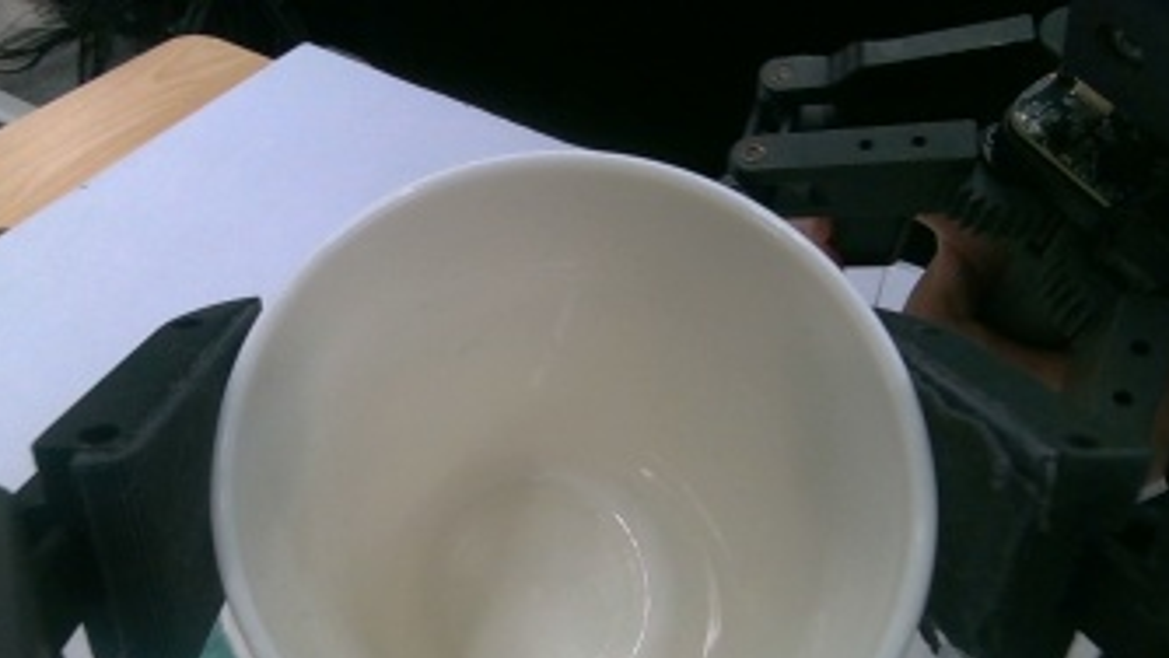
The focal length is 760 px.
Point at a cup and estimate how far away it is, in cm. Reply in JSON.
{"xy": [579, 509], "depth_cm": 12.8}
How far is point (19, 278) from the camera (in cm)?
34.0
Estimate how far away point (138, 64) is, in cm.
50.6
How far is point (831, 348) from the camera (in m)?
0.091
